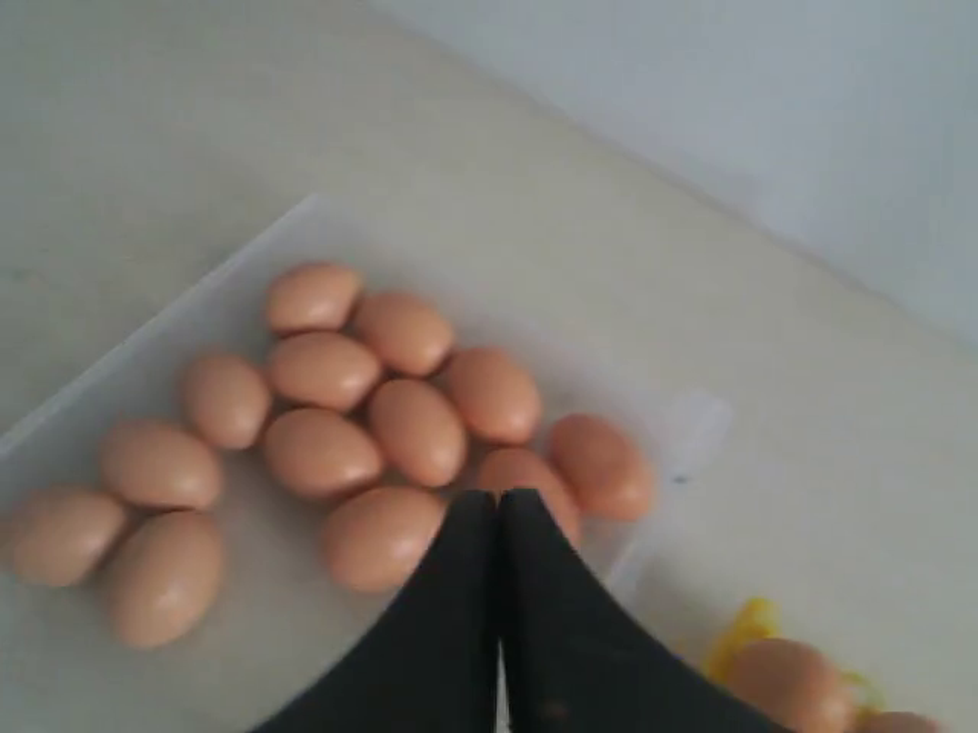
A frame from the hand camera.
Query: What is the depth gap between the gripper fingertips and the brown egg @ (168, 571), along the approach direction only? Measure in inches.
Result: 6.1 in.
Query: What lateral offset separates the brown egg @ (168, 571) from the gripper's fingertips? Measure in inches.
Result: 5.0 in to the left.
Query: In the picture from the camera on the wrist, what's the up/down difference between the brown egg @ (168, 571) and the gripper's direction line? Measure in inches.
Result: 4.8 in down.
